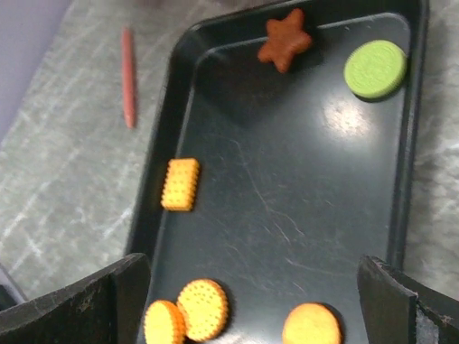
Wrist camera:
Operator: If the goal is alignment with the brown star, is the correct sideways move for the gripper right or left?
Robot: right
Operator: From the gripper, is the green round cookie toward the right or left edge of the image?
Robot: right
Operator: Is it true that advancing the gripper 0.4 m would make its fingertips undershoot the green round cookie?
Robot: No
Operator: Will moving the gripper forward by 0.37 m undershoot the brown star at the fingertips?
Robot: No
